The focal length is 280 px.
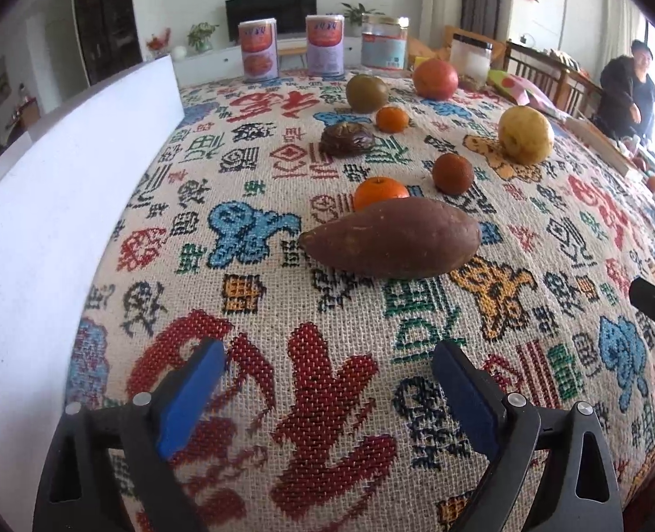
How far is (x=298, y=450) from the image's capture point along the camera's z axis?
0.290 feet

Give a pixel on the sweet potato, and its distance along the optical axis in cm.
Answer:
(393, 237), 11.7 cm

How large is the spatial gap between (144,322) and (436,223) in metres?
0.153

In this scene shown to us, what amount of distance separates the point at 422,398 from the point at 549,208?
0.675 ft

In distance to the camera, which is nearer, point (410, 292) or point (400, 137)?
point (410, 292)

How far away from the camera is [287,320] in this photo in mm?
125

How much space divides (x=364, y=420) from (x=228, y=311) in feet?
0.263

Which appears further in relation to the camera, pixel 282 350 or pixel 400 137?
pixel 400 137

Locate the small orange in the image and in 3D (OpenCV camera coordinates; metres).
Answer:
(380,190), at (0.029, -0.041, 0.146)

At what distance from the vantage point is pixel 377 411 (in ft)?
0.323

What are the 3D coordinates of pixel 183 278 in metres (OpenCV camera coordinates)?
(-0.080, 0.007, 0.138)

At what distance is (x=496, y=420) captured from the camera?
6.1cm

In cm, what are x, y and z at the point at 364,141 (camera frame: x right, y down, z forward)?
(3.0, -9.9, 20.3)

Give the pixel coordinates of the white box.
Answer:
(63, 221)

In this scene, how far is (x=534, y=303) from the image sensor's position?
12.5cm

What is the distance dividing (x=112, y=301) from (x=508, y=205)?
0.286 metres

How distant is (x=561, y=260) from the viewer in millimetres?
144

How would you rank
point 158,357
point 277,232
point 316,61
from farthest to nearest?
point 316,61, point 277,232, point 158,357

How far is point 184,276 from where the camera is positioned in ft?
0.458

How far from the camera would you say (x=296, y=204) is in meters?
0.175
